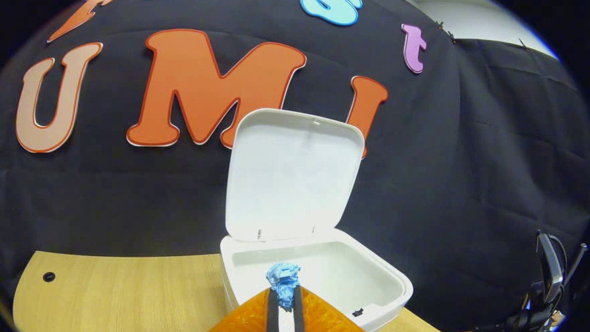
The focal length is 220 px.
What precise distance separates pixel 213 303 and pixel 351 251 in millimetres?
376

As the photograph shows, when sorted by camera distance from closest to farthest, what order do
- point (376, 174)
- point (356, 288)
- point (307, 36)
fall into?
point (356, 288)
point (307, 36)
point (376, 174)

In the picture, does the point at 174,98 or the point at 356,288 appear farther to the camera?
the point at 174,98

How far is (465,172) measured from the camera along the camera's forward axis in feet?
2.140

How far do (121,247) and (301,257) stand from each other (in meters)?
0.510

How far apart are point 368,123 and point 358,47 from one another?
0.945 feet

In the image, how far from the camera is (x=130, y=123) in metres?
0.352

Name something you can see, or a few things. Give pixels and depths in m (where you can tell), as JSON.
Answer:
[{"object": "blue crumpled paper", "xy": [283, 281]}, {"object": "white garbage bin", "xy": [317, 281], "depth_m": 0.360}]

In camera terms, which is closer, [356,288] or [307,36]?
[356,288]

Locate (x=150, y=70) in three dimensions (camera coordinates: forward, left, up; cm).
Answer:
(33.2, 29.7, 24.7)

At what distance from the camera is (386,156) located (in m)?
0.760

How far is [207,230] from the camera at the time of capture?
1.804ft

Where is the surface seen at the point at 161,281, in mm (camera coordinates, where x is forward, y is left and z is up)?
(402, 356, -334)

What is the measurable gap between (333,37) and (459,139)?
65.3 cm

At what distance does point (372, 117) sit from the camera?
2.179 feet

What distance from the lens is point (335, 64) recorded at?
0.542 metres

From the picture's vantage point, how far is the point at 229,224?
11.27 inches

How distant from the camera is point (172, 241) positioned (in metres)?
0.496
